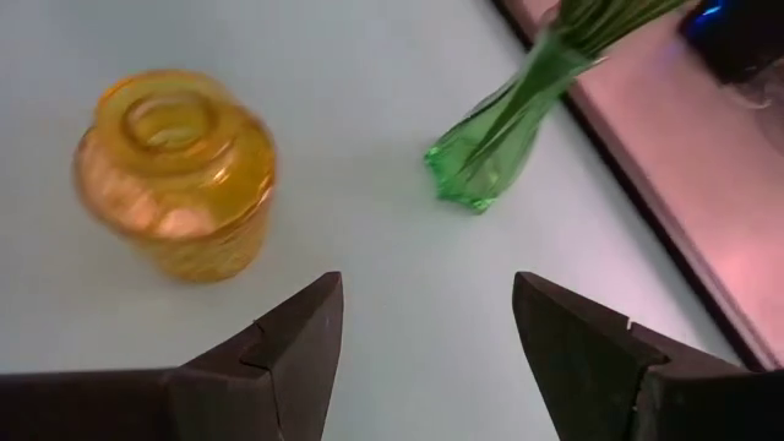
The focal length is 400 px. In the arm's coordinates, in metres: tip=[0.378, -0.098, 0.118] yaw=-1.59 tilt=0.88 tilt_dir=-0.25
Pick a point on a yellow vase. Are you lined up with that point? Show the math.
Yellow vase: pixel (175, 158)
Going straight down, the gripper lands at: (358, 357)
Error right in the picture ~ -0.082 m
Error up in the picture ~ 0.045 m
Picture right, in the arm's axes = (cos(yaw), sin(yaw)) = (cos(-1.59), sin(-1.59)) = (-0.019, -1.000)
Picture up, in the arm's axes = (-sin(yaw), cos(yaw)) = (1.000, -0.019)
Move = error right * picture right + error up * picture up = -0.082 * (-0.019, -1.000) + 0.045 * (1.000, -0.019) = (0.047, 0.081) m
Target = tip + move = (0.378, -0.098) + (0.047, 0.081) = (0.425, -0.017) m
Distance to move = sqrt(0.047**2 + 0.081**2) = 0.094 m
Lined up (within 0.02 m)? 0.094 >= 0.02, so no
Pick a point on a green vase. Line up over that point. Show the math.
Green vase: pixel (474, 159)
Going straight down, the gripper lands at: (358, 357)
Error right in the picture ~ 0.058 m
Error up in the picture ~ 0.110 m
Picture right, in the arm's axes = (cos(yaw), sin(yaw)) = (cos(-1.59), sin(-1.59)) = (-0.019, -1.000)
Picture up, in the arm's axes = (-sin(yaw), cos(yaw)) = (1.000, -0.019)
Move = error right * picture right + error up * picture up = 0.058 * (-0.019, -1.000) + 0.110 * (1.000, -0.019) = (0.109, -0.060) m
Target = tip + move = (0.378, -0.098) + (0.109, -0.060) = (0.487, -0.158) m
Distance to move = sqrt(0.109**2 + (-0.060)**2) = 0.124 m
Lined up to begin with (within 0.02 m)? 0.124 >= 0.02, so no
